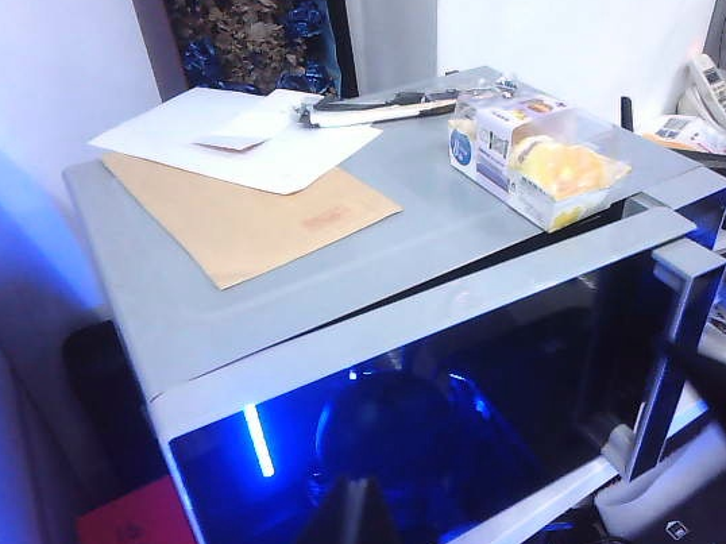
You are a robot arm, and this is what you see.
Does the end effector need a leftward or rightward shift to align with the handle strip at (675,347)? Right!
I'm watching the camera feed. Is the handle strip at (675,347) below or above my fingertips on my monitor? Above.
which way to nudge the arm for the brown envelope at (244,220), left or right Left.
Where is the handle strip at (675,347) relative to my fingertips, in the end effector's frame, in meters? 0.194 m to the right, 0.204 m down, 0.289 m forward.
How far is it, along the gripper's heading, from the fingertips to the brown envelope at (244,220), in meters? About 0.325 m.
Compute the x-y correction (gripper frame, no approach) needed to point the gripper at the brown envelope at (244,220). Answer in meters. 0.117 m to the left, 0.121 m down.
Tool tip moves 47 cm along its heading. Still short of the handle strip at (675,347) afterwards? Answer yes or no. no
